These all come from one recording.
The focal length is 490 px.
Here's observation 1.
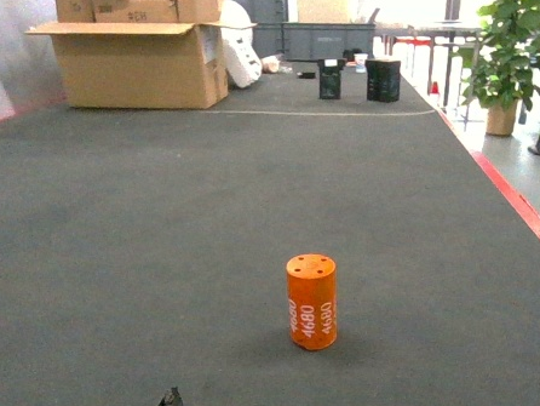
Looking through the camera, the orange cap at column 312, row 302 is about 425 mm away.
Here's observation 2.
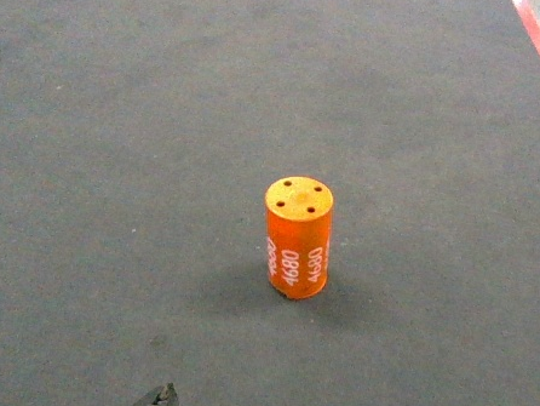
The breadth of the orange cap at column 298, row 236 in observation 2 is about 42 mm.
